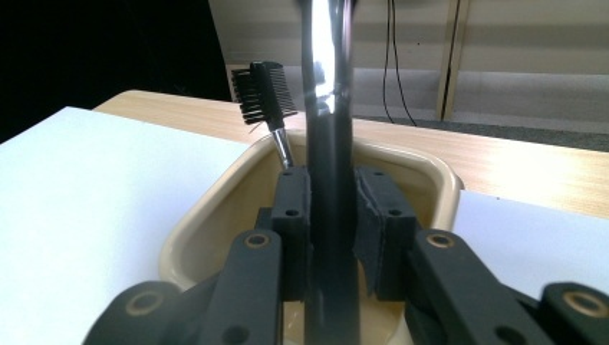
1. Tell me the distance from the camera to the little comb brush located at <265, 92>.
~12.9 cm
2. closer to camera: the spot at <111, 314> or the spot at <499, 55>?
the spot at <111, 314>
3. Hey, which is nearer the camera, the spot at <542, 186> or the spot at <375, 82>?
the spot at <542, 186>
